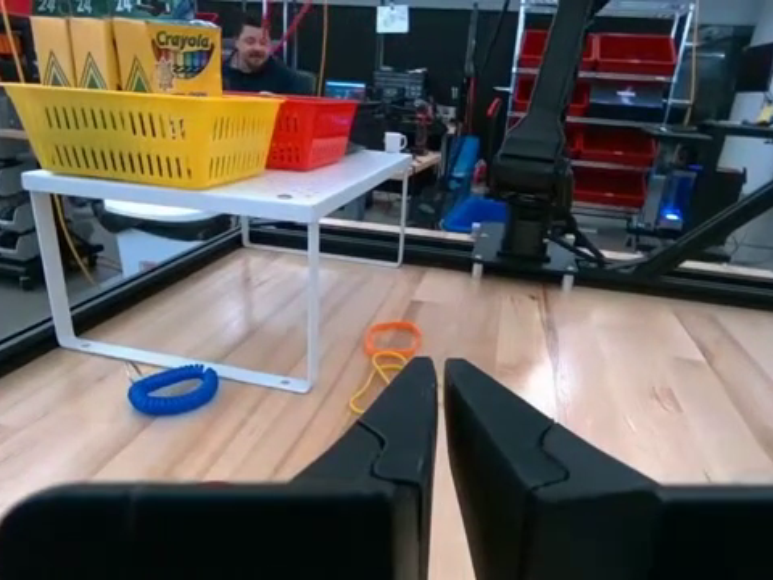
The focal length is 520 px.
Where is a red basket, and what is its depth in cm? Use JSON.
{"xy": [632, 53], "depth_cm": 358.2}
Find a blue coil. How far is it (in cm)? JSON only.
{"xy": [152, 405], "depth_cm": 33.5}
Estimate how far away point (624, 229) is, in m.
3.559
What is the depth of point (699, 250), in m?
0.590
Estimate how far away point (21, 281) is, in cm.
250.6
